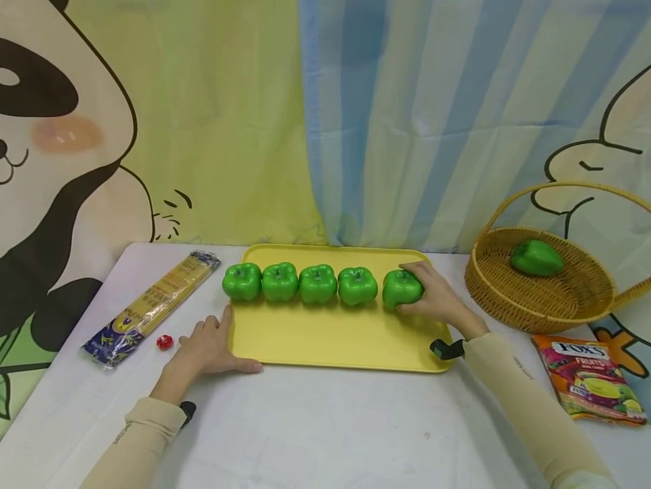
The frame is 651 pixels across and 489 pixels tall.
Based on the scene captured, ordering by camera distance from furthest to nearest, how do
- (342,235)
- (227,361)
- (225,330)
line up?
(342,235)
(225,330)
(227,361)

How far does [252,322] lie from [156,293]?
0.208 meters

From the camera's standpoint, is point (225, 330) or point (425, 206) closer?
point (225, 330)

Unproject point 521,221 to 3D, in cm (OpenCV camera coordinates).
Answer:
(42.7, -5.4, 71.2)

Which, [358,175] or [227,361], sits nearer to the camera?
[227,361]

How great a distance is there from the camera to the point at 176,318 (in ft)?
2.001

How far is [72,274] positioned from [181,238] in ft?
0.767

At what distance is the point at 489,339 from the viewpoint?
1.590ft

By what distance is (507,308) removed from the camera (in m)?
0.601

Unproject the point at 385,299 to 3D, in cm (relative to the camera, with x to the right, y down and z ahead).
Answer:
(11.3, 11.6, 60.4)

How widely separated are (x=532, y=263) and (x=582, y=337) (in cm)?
17.2

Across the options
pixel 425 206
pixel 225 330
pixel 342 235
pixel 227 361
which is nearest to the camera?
pixel 227 361

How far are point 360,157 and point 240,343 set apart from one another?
0.434 m

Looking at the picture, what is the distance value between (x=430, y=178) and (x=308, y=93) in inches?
11.04

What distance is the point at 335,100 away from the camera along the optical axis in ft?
1.616

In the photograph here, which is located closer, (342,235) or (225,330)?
(225,330)

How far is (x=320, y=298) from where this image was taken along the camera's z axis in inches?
23.81

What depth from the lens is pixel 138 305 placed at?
601 mm

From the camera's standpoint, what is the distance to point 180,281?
65.3 centimetres

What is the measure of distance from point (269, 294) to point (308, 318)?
0.095 metres

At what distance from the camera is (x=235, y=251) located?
0.738 meters

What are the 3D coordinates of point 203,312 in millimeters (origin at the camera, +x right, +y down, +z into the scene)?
(-245, 151, 628)

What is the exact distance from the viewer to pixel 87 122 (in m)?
0.524
